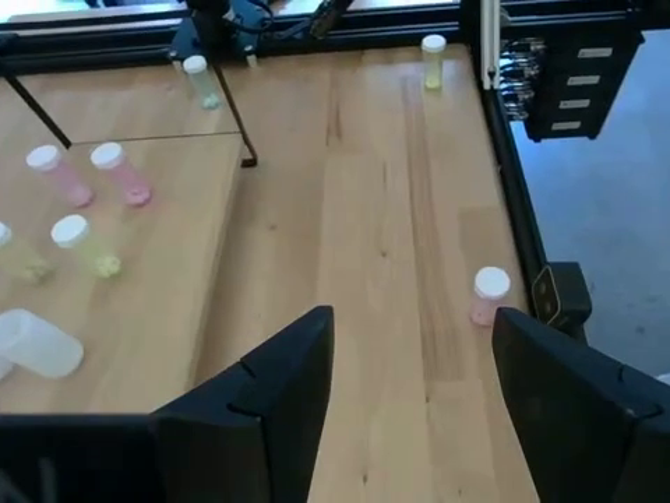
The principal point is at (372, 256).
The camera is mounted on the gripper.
What would the camera-frame (x right, y down, z forward) coordinates of the pink bottle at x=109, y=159 be, in cm, if you shifted the origin to the gripper's fingertips? [-24.1, -10.2, 28.3]
